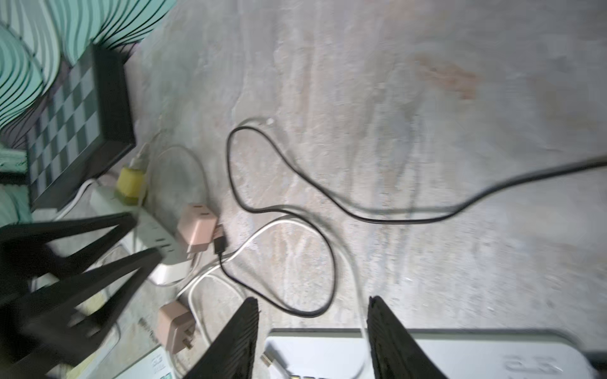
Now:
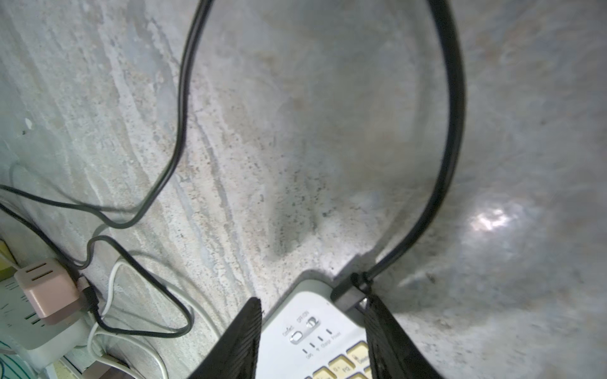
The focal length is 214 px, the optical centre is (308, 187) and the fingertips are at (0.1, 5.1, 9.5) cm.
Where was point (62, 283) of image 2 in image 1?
[212, 225]
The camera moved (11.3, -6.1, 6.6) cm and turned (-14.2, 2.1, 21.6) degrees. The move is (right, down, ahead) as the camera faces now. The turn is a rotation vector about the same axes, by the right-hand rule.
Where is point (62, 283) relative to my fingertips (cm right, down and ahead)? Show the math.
In image 1: (212, 225)
Lens distortion: small
With the camera's turn undone = (212, 225) rotated by (14.2, -2.1, -21.6) degrees = (217, 206)
Shift in x = 217 - 62 = 155 px
Pixels from centre = 217 - 308 = -91 px
Depth = (focal length * move right - pixels from centre * move ahead) / shift = (214 * 11.3 - (-91) * 6.6) / 155 = (2418.2 - (-600.6)) / 155 = 3018.8 / 155 = 19.5 cm
Right of the camera ≈ -22.6 cm
Down from the camera ≈ 8.2 cm
From the fingertips = (right, down, depth) - fingertips = (-22.6, 8.2, 19.5) - (0.1, 5.1, 9.5) = (-22.7, 3.1, 10.0) cm
Between the fingers? no
